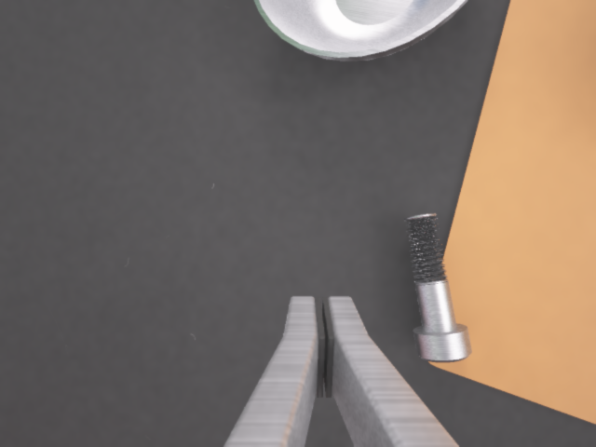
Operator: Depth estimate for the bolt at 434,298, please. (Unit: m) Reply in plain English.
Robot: Maybe 0.207 meters.
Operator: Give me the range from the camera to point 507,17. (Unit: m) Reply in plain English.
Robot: Looks like 0.221 meters.
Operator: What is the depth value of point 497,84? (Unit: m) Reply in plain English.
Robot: Somewhere near 0.222 meters.
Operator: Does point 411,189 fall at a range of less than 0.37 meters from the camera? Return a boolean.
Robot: true
